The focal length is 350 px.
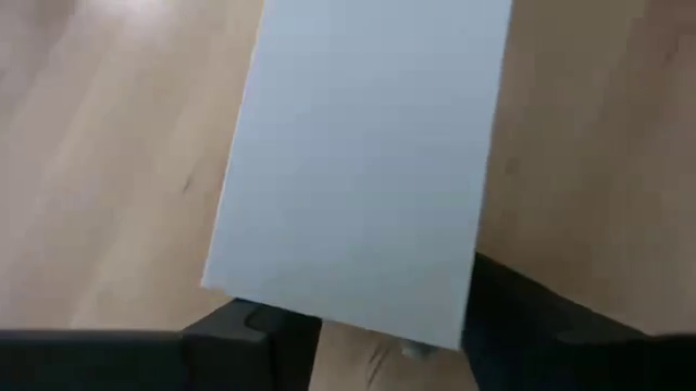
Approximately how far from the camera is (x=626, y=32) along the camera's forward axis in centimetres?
10.8

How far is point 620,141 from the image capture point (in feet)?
0.34

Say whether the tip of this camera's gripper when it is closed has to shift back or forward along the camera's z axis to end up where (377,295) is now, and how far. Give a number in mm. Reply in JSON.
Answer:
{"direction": "back", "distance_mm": 43}

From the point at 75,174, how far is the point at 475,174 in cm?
15.1

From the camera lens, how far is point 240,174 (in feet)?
0.24

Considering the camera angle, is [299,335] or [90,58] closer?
[299,335]

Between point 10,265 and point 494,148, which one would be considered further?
point 10,265

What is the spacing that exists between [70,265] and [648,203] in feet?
0.65

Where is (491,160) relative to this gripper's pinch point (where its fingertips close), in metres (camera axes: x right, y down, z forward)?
(0.034, -0.031, 0.001)

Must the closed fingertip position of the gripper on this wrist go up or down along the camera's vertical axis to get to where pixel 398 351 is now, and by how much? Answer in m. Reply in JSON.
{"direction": "down", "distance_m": 0.028}

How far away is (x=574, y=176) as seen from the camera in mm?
105

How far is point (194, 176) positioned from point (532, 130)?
4.57 inches

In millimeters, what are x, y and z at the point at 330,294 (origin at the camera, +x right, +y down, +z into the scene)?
(-4, 18, 67)

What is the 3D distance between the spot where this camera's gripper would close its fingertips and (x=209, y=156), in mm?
73

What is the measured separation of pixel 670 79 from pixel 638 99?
0.01 metres

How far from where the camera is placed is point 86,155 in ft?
0.45

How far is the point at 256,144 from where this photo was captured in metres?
0.07

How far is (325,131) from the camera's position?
0.07m

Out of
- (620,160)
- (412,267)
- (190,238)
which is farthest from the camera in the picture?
(190,238)

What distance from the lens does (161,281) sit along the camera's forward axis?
0.409 feet

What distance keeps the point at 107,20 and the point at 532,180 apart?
17.7cm

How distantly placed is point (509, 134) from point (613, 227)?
40 mm

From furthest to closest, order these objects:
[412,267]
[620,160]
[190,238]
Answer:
[190,238], [620,160], [412,267]

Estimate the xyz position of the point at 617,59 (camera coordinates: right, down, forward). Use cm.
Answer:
(8.2, -4.3, 10.8)

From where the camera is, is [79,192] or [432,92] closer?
[432,92]

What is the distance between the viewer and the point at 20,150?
0.475ft

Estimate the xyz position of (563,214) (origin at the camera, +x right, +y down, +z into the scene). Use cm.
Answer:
(6.4, 0.5, 10.5)
